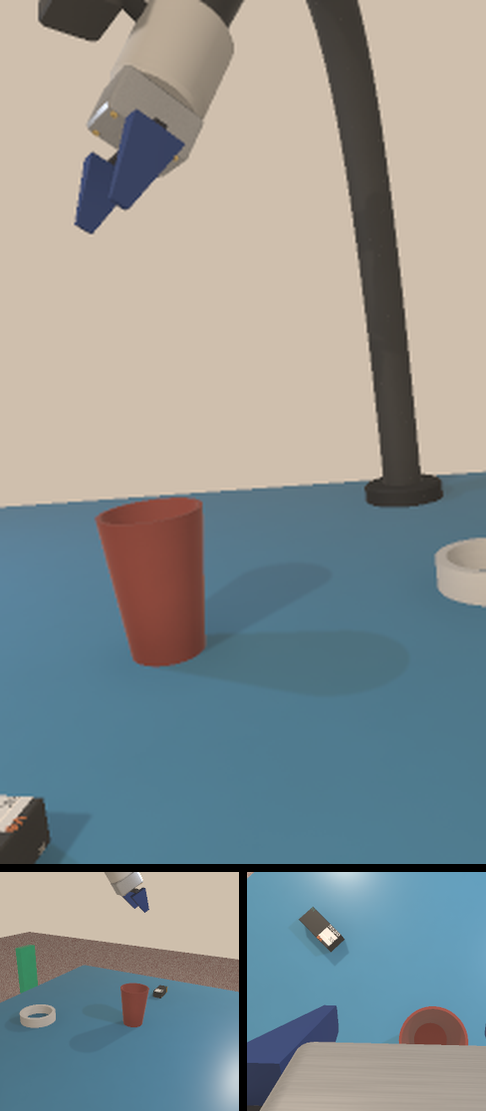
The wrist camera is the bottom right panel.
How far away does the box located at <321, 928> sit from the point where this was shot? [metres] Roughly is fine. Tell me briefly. About 0.43 m.
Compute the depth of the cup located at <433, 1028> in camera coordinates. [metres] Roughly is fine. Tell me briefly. Looks like 0.40 m.
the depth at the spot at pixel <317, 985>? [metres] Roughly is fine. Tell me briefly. About 0.44 m from the camera.
